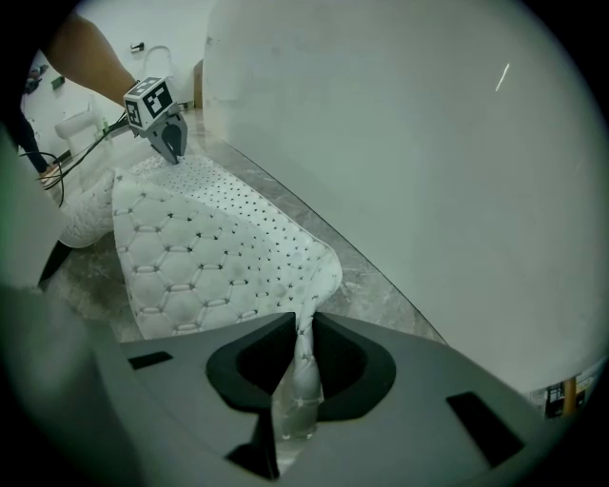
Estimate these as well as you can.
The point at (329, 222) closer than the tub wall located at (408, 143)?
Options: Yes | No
No
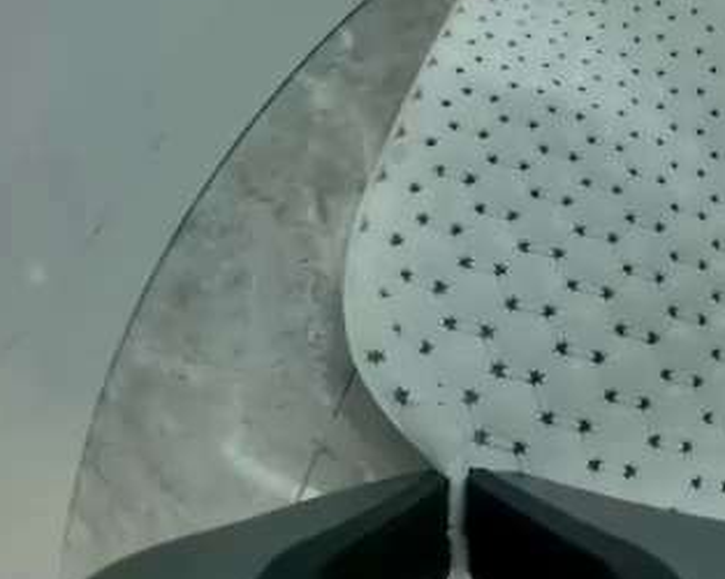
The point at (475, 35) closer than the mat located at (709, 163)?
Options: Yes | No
No
